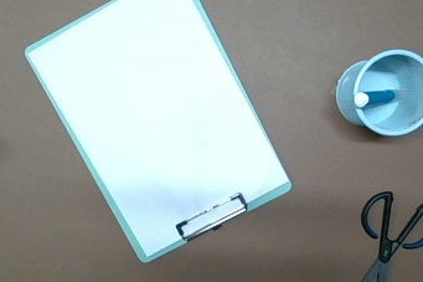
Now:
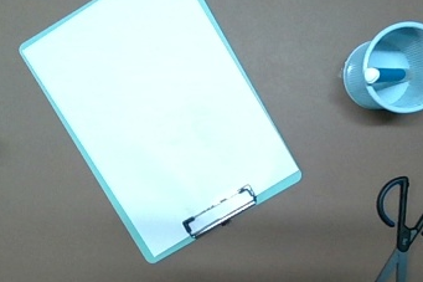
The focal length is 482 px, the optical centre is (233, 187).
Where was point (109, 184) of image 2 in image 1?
[107, 185]
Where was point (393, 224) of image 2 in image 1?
[376, 236]
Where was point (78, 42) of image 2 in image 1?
[83, 48]
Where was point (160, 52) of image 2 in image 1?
[161, 62]
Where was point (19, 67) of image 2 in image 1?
[24, 69]
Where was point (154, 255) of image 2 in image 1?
[147, 255]
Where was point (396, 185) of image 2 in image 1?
[381, 200]
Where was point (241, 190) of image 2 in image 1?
[233, 198]
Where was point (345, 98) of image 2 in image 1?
[337, 114]
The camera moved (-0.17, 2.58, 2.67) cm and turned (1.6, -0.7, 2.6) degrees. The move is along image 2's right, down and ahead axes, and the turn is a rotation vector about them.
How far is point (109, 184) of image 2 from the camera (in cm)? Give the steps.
Match in image 1: (107, 185)
Lens distortion: small
With the camera's turn undone = (107, 185) rotated by (-1.6, 0.7, -2.6) degrees = (114, 204)
Disparity in y = 204 - 184 = 20 px
Pixels from centre = 204 - 187 = 17 px
Depth = (focal length * move down - pixels from centre * move ahead) / disparity = (482 * 2.58 - 17 * 2.67) / 20 = (1243.56 - 45.39) / 20 = 1198.17 / 20 = 59.9 cm
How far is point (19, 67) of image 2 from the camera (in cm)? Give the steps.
Match in image 1: (24, 69)
Lens distortion: small
With the camera's turn undone = (24, 69) rotated by (-1.6, 0.7, -2.6) degrees = (27, 93)
Disparity in y = 93 - 67 = 26 px
Pixels from centre = 93 - 187 = -94 px
Depth = (focal length * move down - pixels from centre * move ahead) / disparity = (482 * 2.58 - (-94) * 2.67) / 26 = (1243.56 - (-250.98)) / 26 = 1494.54 / 26 = 57.5 cm
